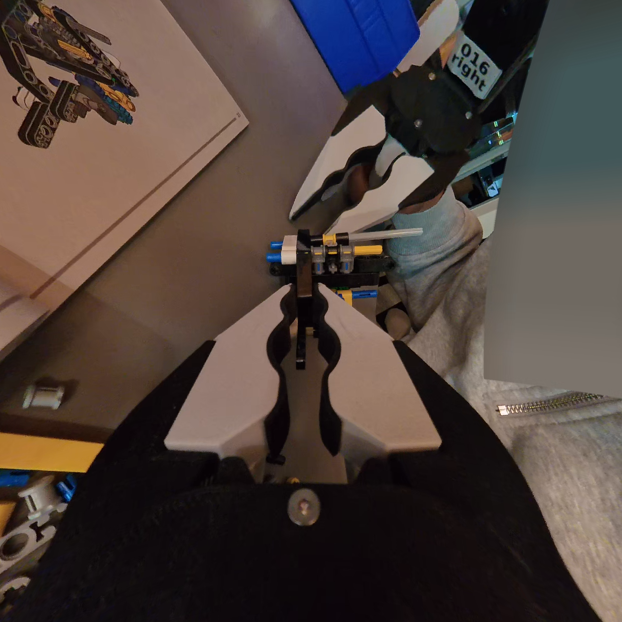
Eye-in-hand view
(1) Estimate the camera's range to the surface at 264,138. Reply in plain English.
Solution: Its depth is about 21.4 centimeters.
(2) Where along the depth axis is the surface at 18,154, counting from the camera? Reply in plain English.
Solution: The depth is 9.3 centimeters.
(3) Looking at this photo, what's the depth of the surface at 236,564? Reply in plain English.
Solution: 4.3 centimeters.
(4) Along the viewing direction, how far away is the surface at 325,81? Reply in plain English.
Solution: It's about 34.7 centimeters away.
